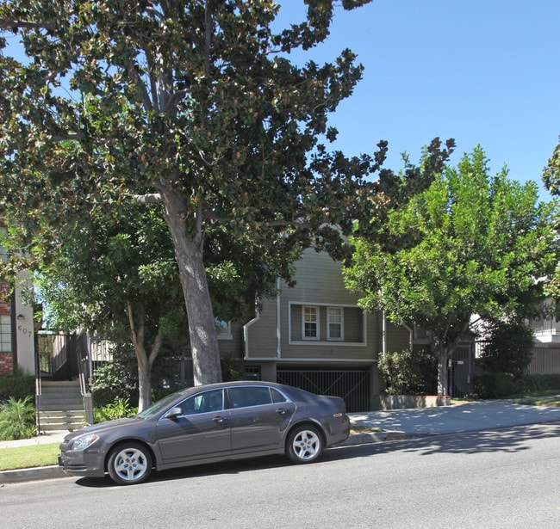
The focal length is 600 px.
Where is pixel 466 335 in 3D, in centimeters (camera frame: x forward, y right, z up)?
(2105, 653, -247)

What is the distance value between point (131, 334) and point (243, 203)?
5923mm

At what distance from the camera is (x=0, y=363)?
17578 mm

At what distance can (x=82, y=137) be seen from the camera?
1186 cm

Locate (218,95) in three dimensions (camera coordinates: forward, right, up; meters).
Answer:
(10.86, -1.11, 3.07)

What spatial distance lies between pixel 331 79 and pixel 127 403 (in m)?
10.1

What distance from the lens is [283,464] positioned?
388 inches

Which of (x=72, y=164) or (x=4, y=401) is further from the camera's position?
(x=4, y=401)

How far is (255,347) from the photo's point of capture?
21.1 m

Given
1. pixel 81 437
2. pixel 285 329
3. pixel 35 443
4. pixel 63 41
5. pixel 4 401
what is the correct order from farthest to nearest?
pixel 285 329
pixel 4 401
pixel 35 443
pixel 63 41
pixel 81 437

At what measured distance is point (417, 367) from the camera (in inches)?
864

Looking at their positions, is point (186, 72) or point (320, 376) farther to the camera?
point (320, 376)

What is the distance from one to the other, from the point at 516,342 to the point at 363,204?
13232 millimetres

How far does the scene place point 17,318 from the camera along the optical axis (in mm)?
17891

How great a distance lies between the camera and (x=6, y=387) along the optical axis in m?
17.0

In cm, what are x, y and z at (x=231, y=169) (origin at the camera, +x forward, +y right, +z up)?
(1149, -93, 181)

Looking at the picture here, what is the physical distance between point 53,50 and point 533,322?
77.8 feet

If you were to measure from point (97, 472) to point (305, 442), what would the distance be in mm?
3229

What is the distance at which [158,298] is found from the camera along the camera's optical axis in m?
14.3

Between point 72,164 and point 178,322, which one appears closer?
point 72,164

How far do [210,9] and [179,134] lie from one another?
2581 millimetres

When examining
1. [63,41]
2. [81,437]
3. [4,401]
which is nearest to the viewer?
[81,437]

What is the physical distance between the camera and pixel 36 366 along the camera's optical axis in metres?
19.1
